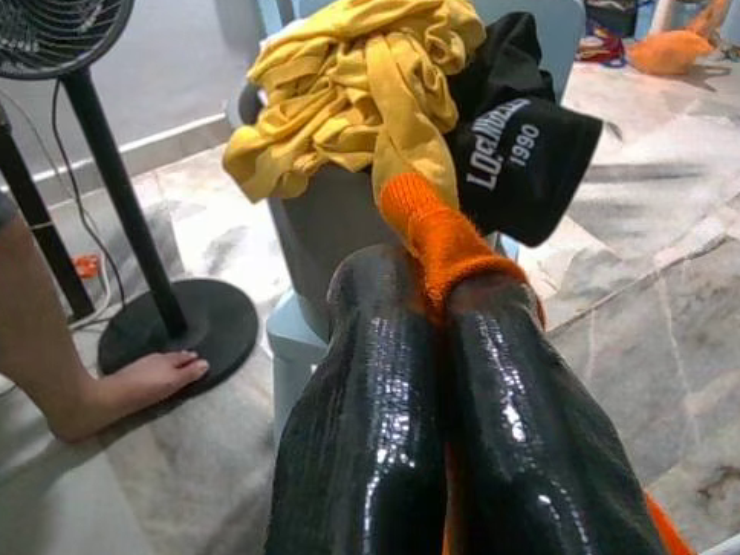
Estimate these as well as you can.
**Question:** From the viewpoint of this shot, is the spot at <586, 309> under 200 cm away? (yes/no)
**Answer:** Yes

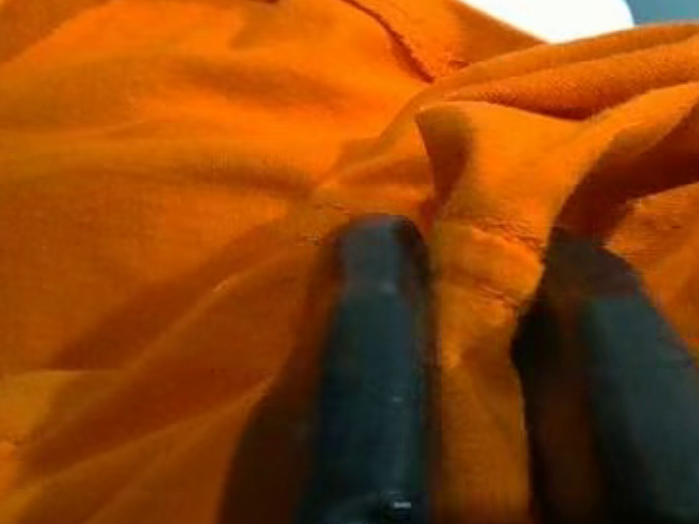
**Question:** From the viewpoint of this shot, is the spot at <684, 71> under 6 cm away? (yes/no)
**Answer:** No

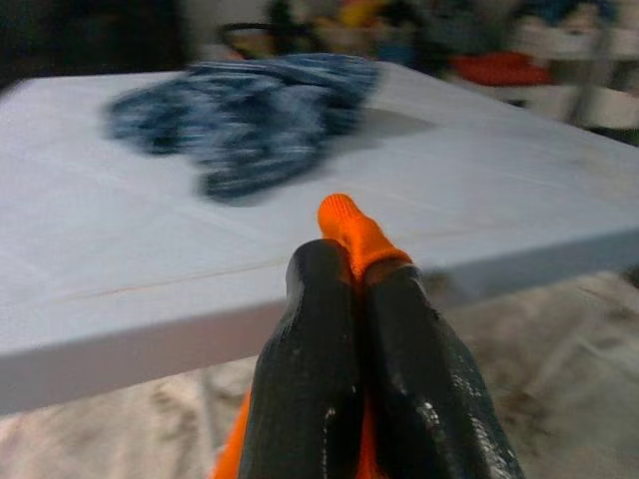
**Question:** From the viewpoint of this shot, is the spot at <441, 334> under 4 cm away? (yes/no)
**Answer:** No

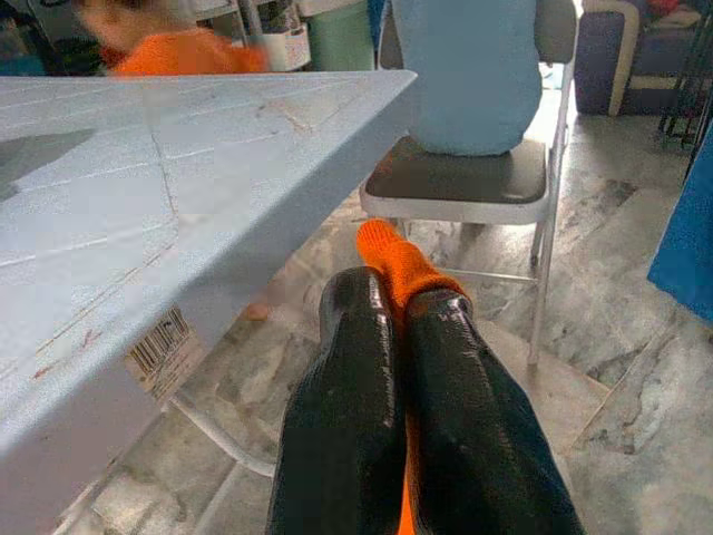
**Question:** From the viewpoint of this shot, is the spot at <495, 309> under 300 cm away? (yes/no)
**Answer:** Yes

